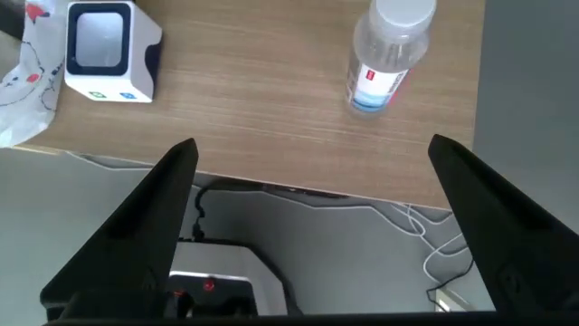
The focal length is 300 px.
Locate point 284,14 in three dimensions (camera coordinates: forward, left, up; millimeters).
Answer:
(408, 5, 203)

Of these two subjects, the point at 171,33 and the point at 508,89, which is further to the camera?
the point at 508,89

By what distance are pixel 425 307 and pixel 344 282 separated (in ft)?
0.93

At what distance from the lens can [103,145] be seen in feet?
1.33

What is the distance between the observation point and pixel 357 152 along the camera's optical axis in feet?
1.21

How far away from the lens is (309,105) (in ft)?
1.26

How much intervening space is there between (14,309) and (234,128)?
134.0 centimetres

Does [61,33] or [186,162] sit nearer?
[186,162]

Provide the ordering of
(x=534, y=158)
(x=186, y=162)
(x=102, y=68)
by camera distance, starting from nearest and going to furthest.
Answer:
(x=186, y=162) → (x=102, y=68) → (x=534, y=158)

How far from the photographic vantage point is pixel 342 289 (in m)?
1.03

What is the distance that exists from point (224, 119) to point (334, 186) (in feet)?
0.55

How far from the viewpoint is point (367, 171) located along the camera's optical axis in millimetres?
364

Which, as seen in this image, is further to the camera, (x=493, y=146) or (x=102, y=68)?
(x=493, y=146)

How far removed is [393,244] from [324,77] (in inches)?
32.60

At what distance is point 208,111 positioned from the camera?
397 millimetres

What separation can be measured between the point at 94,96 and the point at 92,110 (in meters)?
0.03

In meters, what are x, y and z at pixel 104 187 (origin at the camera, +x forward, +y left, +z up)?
(1.161, 0.723, -0.101)

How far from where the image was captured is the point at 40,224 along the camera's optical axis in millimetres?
1163

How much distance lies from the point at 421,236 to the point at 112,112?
1.00m

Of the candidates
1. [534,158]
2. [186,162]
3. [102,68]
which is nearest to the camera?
[186,162]

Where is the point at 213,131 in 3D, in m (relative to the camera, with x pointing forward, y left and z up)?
(0.392, 0.099, 0.040)

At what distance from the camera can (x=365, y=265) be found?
1034mm

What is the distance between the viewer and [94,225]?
114.0cm
